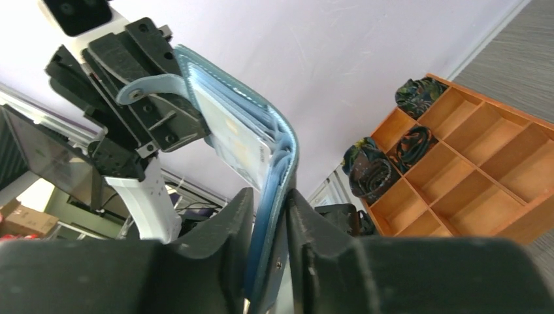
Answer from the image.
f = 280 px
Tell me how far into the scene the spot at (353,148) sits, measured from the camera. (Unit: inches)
about 24.6 in
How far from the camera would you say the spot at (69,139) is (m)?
about 0.648 m
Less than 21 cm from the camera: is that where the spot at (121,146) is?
no
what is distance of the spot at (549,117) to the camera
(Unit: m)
about 0.379 m
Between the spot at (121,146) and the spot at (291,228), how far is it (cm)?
about 28.6 cm
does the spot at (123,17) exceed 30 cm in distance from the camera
no
